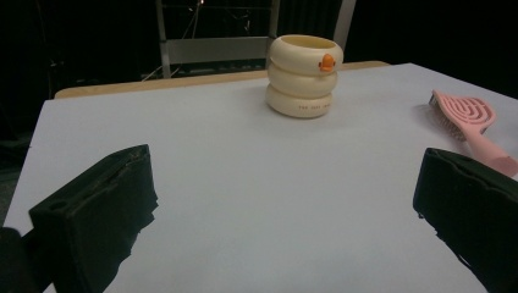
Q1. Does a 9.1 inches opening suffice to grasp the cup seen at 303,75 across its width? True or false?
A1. true

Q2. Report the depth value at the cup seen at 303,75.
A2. approx. 35.0 centimeters

